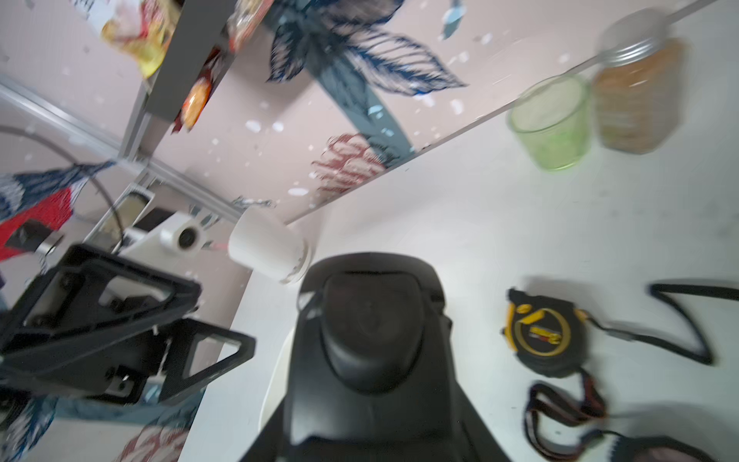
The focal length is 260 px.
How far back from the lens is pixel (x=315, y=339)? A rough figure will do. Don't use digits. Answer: Six centimetres.
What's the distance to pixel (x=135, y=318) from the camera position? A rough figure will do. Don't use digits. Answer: Fifteen centimetres.
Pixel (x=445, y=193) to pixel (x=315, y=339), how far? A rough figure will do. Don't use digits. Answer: Forty centimetres.
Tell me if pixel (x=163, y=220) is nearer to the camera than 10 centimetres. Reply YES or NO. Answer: NO.
